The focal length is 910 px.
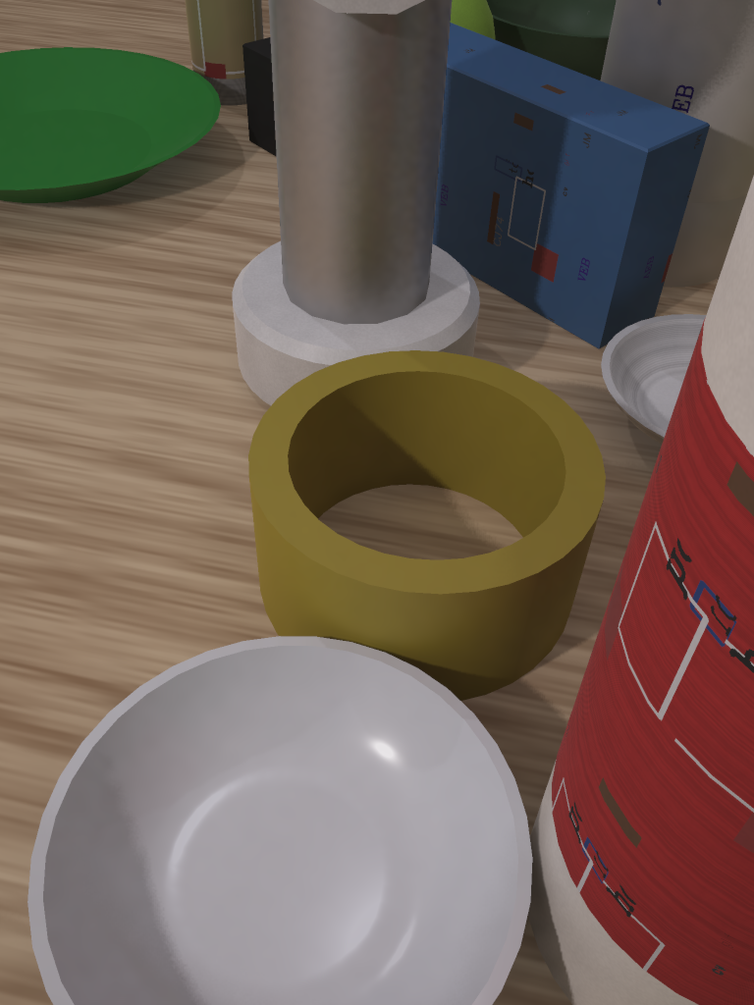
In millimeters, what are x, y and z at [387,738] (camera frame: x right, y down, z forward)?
(3, 60, 229)

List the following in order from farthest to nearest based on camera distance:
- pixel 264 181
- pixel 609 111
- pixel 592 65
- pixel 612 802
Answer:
pixel 592 65
pixel 264 181
pixel 609 111
pixel 612 802

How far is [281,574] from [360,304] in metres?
0.11

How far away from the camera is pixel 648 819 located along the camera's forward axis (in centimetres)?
14.1

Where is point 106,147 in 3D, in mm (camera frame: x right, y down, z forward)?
(-142, -186, 476)

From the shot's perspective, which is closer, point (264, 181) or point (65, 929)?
point (65, 929)

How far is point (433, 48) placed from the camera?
260mm

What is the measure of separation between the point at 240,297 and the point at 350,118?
0.276ft

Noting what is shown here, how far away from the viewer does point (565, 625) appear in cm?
26.4

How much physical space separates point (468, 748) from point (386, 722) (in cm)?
2.4

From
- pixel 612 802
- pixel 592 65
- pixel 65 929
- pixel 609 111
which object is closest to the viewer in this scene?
pixel 612 802

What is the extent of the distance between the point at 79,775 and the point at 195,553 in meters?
0.09

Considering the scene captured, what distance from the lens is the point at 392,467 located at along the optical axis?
30.2cm

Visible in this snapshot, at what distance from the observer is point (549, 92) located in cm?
34.1

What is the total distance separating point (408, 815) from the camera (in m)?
0.22

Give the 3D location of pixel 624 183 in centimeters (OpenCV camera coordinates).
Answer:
(8.8, -11.3, 32.1)

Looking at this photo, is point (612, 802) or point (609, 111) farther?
point (609, 111)

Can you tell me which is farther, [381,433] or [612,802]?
[381,433]

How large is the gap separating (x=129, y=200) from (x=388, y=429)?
0.770 ft

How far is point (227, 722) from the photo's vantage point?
0.754 ft

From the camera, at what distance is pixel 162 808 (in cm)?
21.8

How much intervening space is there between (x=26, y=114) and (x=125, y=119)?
2.18 inches

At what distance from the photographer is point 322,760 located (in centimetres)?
23.0
